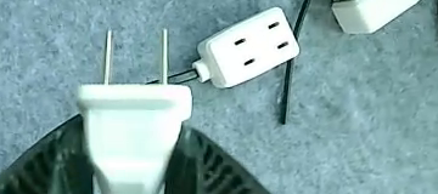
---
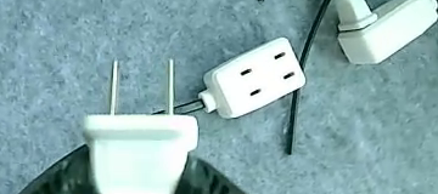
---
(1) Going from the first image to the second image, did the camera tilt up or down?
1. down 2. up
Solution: 2
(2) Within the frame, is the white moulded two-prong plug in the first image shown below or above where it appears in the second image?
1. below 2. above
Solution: 2
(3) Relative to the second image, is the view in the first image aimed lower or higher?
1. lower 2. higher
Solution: 1
